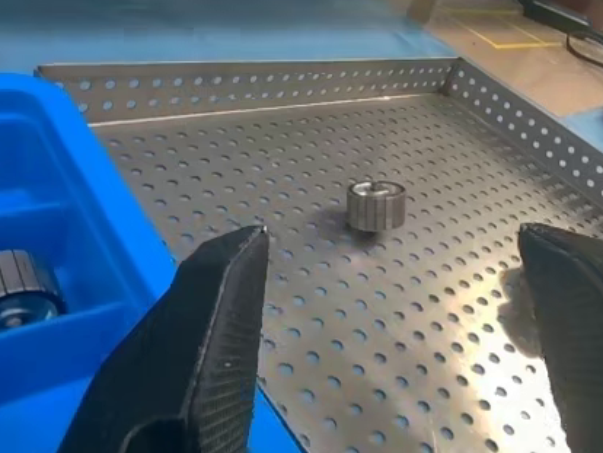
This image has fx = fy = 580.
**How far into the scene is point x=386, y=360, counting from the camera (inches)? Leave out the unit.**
10.4

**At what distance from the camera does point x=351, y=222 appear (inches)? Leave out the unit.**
12.9

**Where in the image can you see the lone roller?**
x=375, y=206

